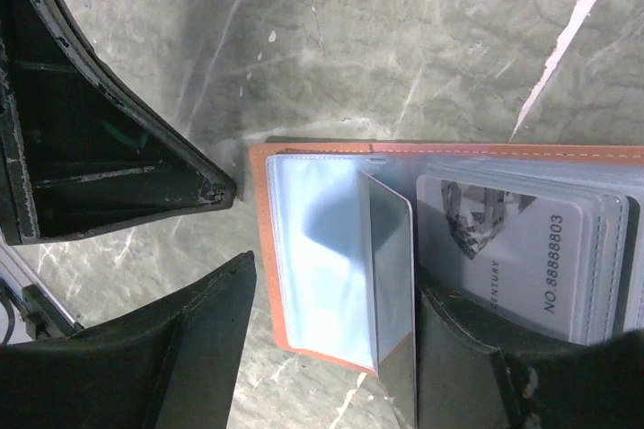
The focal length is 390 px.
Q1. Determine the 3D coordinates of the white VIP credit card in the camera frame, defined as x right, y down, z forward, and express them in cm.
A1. (4.2, 0.6, 10.2)

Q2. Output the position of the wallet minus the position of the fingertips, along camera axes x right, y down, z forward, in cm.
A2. (5.7, -1.5, -6.0)

